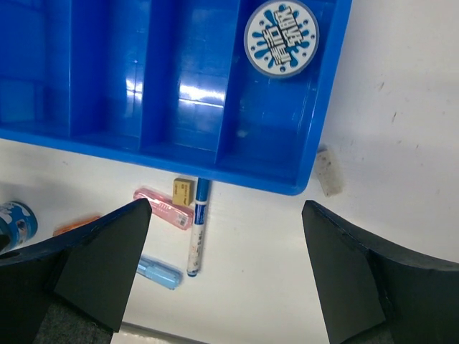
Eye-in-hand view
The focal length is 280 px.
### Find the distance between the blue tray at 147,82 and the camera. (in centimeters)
Around 28.1 cm.

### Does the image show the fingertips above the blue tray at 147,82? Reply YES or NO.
NO.

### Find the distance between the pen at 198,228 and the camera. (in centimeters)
Around 35.9 cm.

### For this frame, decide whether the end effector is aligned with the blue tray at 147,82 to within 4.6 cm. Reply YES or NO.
NO

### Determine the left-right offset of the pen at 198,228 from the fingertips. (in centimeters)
4.3 cm left, more or less.

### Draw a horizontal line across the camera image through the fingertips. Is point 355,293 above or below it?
In the camera image, point 355,293 is below the fingertips.

